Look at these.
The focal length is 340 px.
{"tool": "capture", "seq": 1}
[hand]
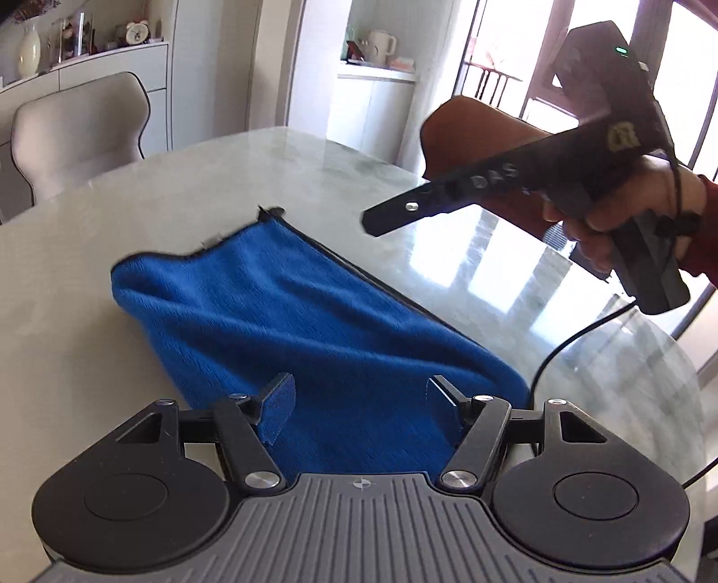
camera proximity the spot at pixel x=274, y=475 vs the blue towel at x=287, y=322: the spot at pixel x=274, y=475
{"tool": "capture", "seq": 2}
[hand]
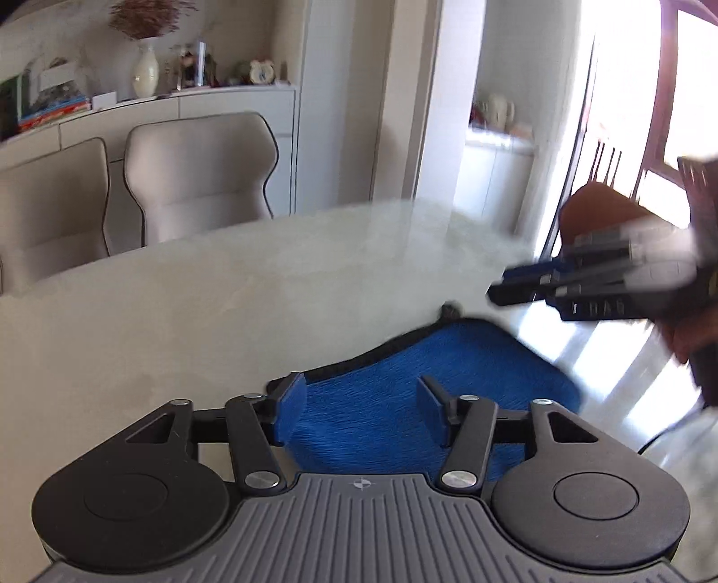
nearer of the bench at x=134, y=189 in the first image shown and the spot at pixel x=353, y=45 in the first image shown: the bench at x=134, y=189 in the first image shown
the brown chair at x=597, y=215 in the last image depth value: 649 mm
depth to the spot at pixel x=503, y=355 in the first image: 222 mm
